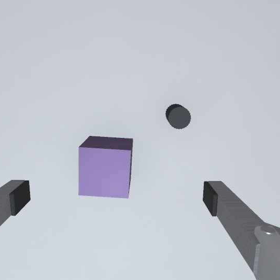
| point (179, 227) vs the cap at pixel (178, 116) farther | point (179, 227) |
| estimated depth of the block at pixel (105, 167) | 20.3 centimeters |
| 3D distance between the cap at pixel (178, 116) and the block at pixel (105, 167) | 7.3 centimeters |
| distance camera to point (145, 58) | 22.4 centimeters |
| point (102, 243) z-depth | 26.8 centimeters |
